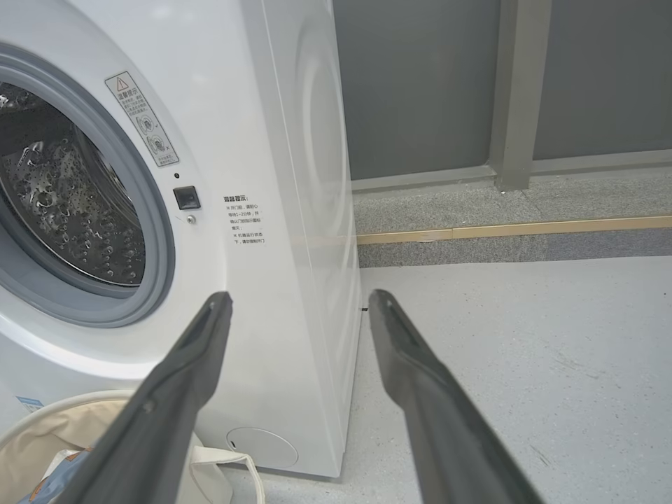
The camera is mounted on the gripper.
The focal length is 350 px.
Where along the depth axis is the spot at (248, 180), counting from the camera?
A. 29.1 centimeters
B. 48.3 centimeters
A
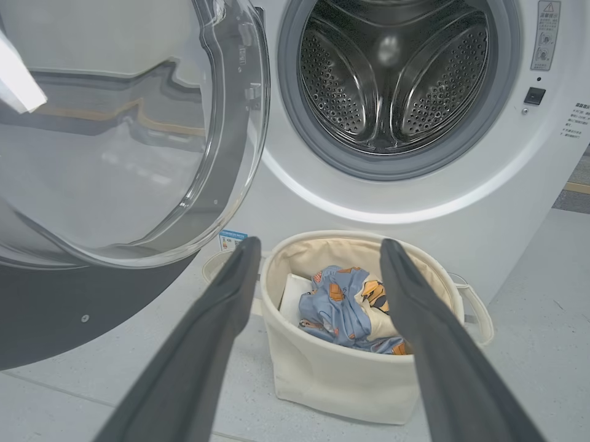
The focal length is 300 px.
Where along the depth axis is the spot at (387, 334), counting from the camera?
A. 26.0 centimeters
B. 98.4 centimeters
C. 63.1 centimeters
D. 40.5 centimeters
D
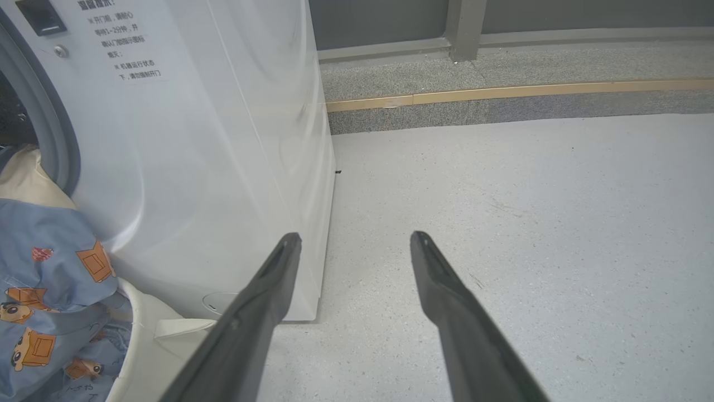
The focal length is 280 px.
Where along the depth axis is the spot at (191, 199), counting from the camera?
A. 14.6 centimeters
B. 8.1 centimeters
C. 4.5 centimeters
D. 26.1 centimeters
D
